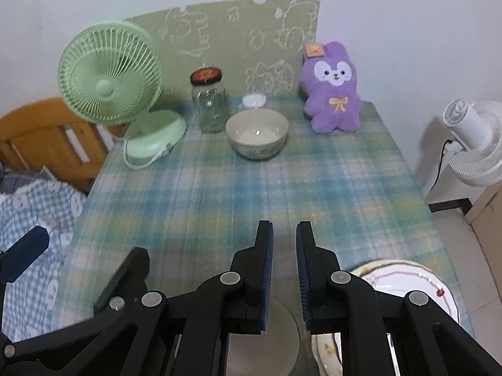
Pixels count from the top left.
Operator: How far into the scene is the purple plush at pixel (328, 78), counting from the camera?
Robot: 53.8 centimeters
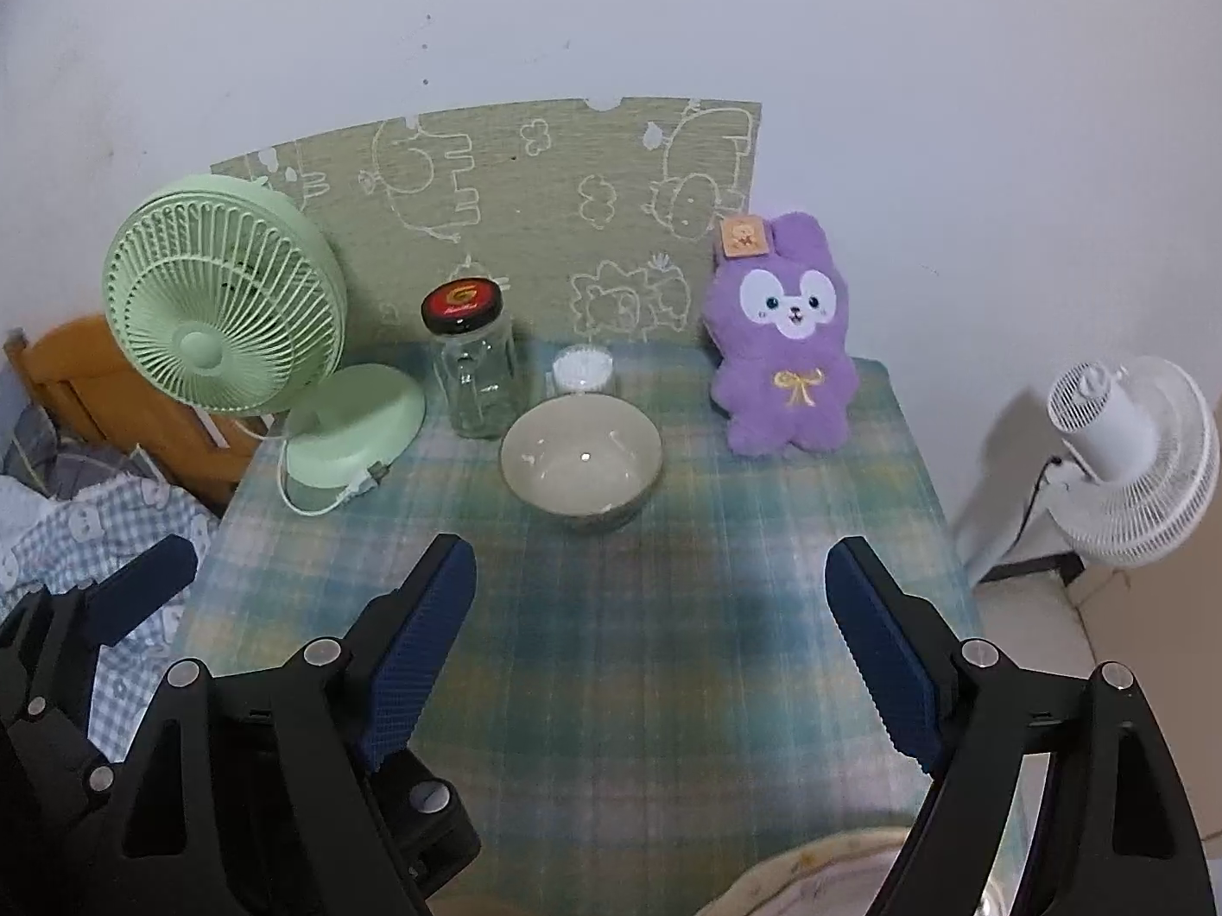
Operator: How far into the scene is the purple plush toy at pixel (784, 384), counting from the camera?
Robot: 45.2 centimeters
